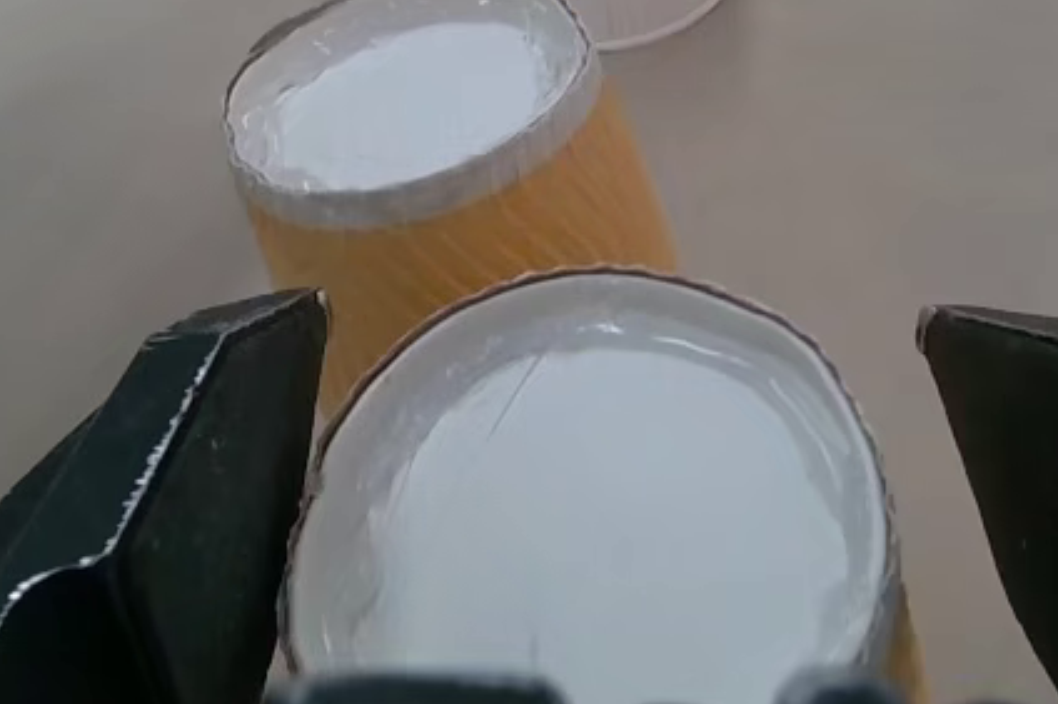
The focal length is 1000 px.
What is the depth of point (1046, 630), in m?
0.08
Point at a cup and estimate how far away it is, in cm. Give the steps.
Location: (430, 138)
Endpoints: (259, 237), (610, 88)
Size in pixels = √((610 − 259)² + (237 − 88)²) = 381 px
Actual size ≈ 5.1 cm
Distance from the camera = focal length × actual size / size in pixels = 1000 × 5.1 / 381 = 13.4 cm
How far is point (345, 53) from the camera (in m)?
0.14
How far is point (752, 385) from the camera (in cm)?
8.7
